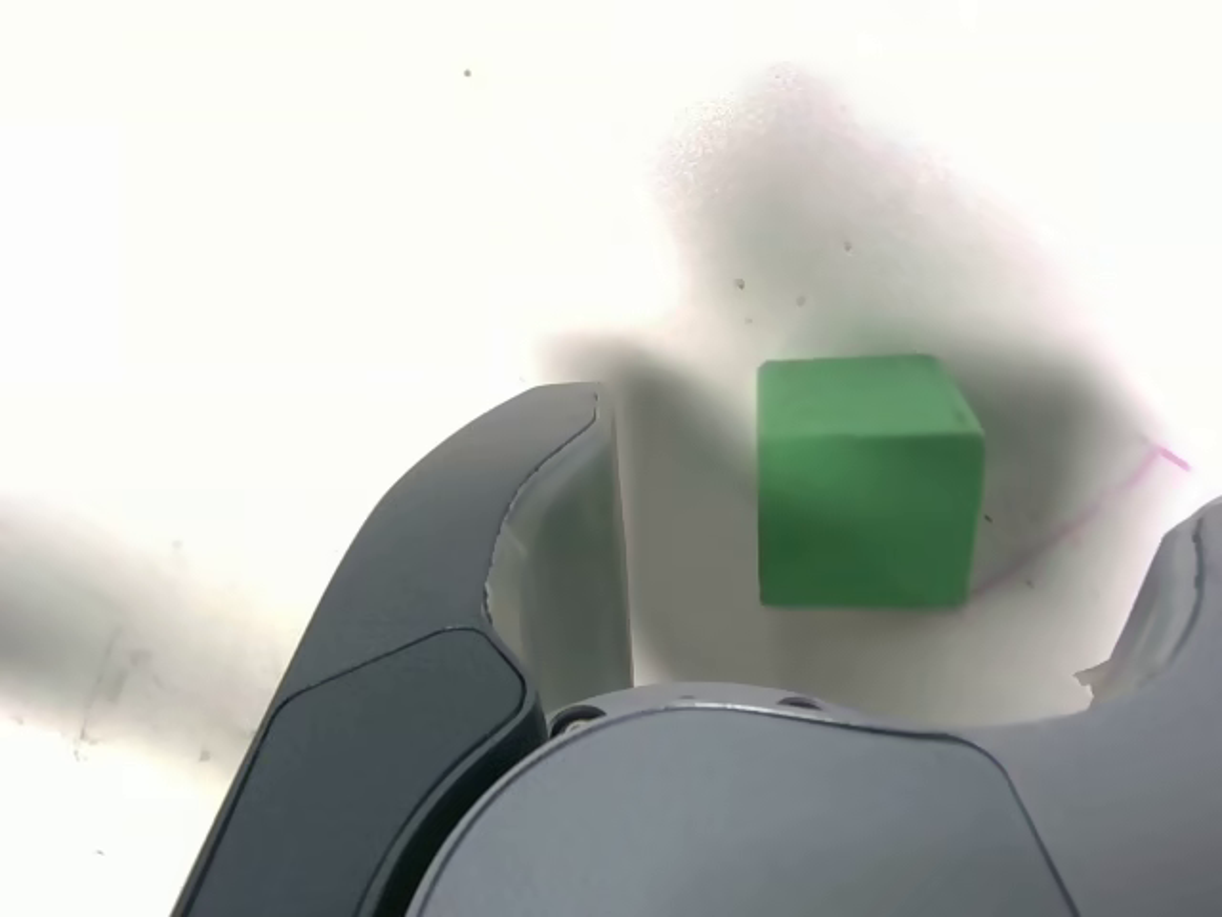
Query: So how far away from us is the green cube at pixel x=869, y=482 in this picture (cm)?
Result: approximately 13.8 centimeters
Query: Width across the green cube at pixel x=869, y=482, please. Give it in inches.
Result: approximately 1.6 inches
